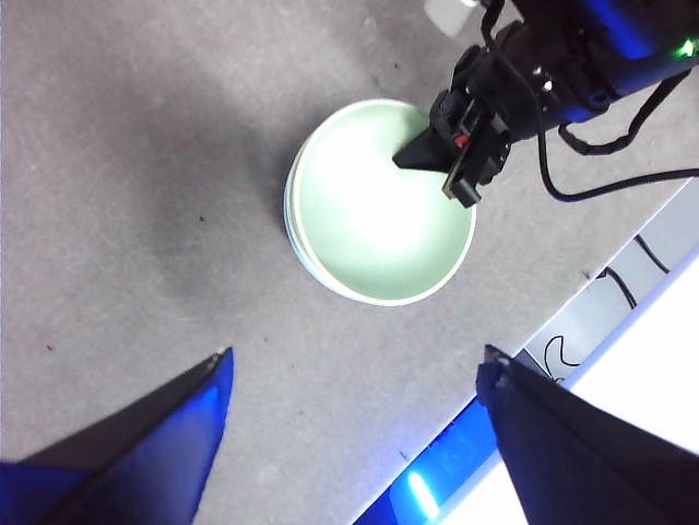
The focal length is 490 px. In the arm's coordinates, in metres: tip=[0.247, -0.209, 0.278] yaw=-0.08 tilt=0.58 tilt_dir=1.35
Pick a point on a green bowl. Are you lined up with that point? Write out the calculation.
Green bowl: at (375, 229)
Going straight down, the gripper lands at: (328, 370)
Error right in the picture ~ 0.036 m
Error up in the picture ~ 0.110 m
Picture right, in the arm's axes = (cos(yaw), sin(yaw)) = (cos(-0.08), sin(-0.08)) = (0.997, -0.080)
Picture up, in the arm's axes = (-sin(yaw), cos(yaw)) = (0.080, 0.997)
Move = error right * picture right + error up * picture up = 0.036 * (0.997, -0.080) + 0.110 * (0.080, 0.997) = (0.045, 0.107) m
Target = tip + move = (0.247, -0.209) + (0.045, 0.107) = (0.292, -0.102) m
Length of the move = sqrt(0.045**2 + 0.107**2) = 0.116 m
Lined up (within 0.02 m)? 0.116 >= 0.02, so no
